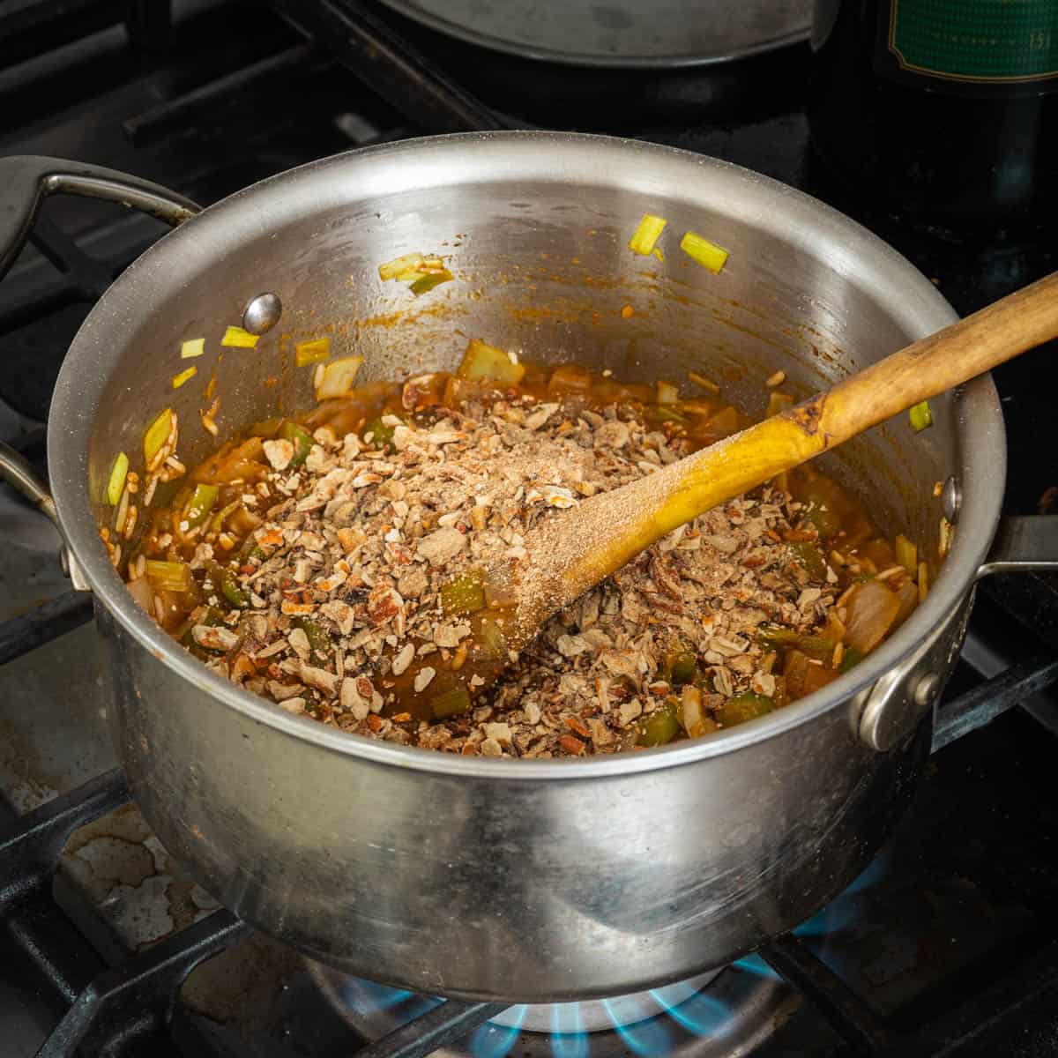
Operator: Report the point-to-point distance between the chopped celery @ x=488, y=364 and the surface at x=817, y=511. Round it.
Robot: 10 centimetres.
Operator: Estimate the camera's range to the chopped celery @ x=488, y=364. Round it.
Robot: 63 centimetres.
Operator: Report the depth value at the surface at x=390, y=897. Round it.
Robot: 47 centimetres.
Operator: Next: the surface at x=817, y=511 or the surface at x=305, y=94, which is closer to the camera?
Robot: The surface at x=817, y=511.
